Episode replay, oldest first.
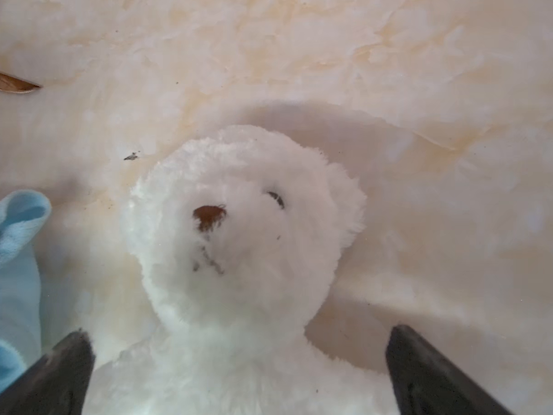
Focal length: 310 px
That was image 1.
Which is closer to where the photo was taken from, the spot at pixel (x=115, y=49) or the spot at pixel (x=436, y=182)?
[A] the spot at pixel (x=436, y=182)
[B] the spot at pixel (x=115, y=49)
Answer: A
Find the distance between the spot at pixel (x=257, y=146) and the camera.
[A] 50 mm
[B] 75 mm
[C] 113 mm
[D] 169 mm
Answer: D
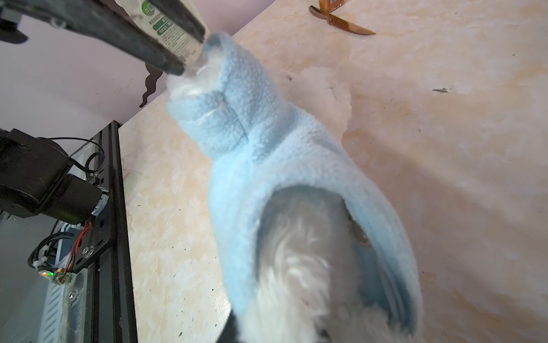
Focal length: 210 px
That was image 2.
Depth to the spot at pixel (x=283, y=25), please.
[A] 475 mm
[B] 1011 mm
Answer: A
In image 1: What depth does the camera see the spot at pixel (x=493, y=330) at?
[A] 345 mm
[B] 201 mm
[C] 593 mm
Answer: B
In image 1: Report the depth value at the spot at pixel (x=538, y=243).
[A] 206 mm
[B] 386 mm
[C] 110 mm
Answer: A
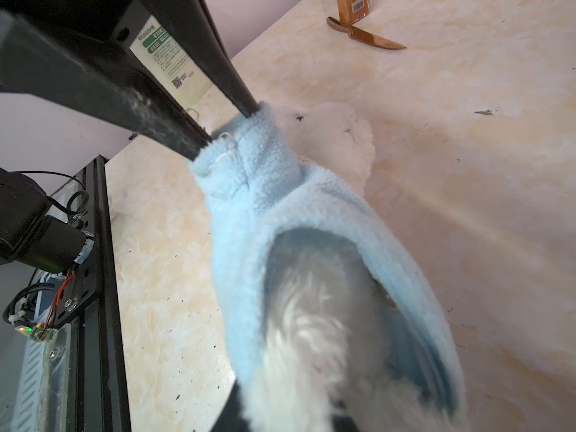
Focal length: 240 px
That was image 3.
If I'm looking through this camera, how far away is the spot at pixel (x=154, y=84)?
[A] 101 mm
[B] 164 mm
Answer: A
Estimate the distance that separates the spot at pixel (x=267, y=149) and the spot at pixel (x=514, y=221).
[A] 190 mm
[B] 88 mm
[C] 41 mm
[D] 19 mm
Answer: A
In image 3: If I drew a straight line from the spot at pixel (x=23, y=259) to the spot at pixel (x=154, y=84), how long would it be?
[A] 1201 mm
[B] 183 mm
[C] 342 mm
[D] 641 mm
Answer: C
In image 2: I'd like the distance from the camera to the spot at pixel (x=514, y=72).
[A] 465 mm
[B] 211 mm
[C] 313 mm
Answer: B
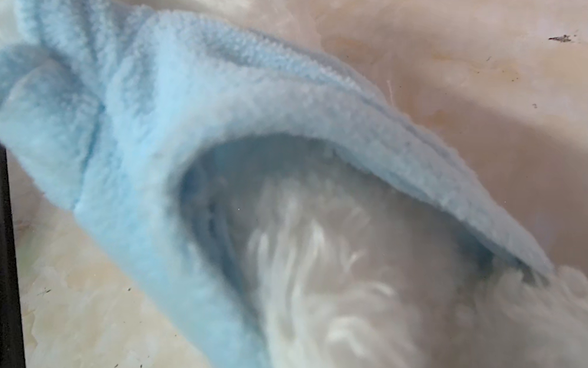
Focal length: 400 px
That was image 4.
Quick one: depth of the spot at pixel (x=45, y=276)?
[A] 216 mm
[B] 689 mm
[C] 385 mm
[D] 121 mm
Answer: C
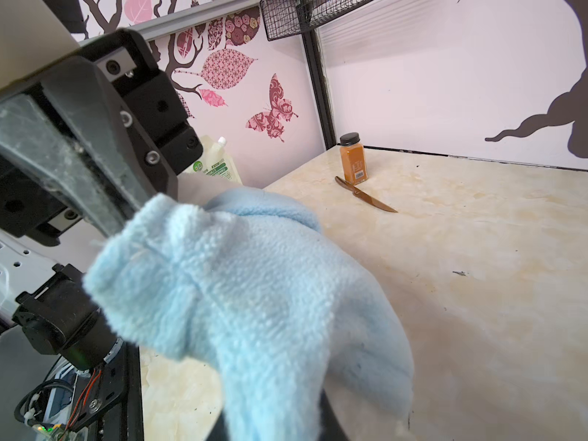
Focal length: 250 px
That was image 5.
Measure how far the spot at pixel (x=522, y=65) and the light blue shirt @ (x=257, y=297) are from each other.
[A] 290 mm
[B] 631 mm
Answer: B
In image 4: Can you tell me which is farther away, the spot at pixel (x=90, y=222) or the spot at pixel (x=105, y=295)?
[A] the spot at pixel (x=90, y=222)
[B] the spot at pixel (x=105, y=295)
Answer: B
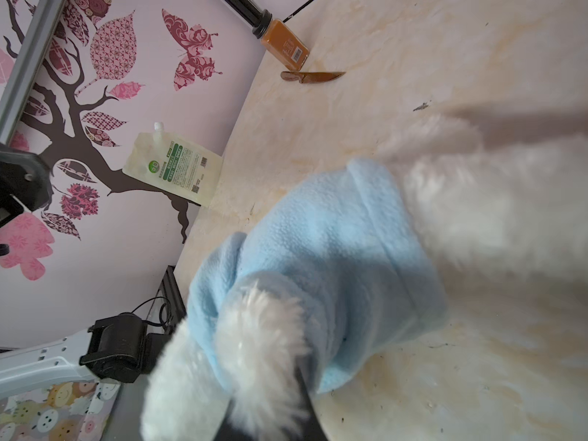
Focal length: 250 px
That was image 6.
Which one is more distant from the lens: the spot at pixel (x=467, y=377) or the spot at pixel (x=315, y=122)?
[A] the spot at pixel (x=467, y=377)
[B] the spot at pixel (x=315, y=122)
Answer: B
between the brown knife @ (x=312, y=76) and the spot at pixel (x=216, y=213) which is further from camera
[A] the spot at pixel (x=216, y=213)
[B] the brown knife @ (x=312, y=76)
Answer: A
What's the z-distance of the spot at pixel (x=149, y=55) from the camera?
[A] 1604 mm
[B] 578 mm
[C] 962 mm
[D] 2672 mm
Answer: B
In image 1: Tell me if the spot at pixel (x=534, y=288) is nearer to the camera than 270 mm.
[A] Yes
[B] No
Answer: A
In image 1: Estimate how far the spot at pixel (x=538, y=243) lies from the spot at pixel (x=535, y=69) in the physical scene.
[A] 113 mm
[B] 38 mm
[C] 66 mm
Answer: A
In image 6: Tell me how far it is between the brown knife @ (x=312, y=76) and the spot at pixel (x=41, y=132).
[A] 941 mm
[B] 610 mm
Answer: B
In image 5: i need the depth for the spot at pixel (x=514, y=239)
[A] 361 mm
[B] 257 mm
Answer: A
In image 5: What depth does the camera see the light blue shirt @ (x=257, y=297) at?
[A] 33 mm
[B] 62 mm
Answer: B
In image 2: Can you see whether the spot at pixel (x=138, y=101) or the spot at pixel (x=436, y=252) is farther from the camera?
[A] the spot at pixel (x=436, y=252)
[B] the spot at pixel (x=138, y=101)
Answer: B
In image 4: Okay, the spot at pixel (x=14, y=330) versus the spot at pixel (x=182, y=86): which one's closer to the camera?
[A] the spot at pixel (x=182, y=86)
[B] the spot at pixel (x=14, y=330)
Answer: A
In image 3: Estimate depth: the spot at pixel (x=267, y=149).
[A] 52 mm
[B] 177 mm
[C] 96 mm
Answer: C
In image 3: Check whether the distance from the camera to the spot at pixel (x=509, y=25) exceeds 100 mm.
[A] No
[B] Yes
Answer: B
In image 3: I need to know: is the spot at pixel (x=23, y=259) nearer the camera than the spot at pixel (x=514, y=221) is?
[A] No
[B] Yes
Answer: A
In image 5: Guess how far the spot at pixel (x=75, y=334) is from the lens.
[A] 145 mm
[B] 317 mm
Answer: B
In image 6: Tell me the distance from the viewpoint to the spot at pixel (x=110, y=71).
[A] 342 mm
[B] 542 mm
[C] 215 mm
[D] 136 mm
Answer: B
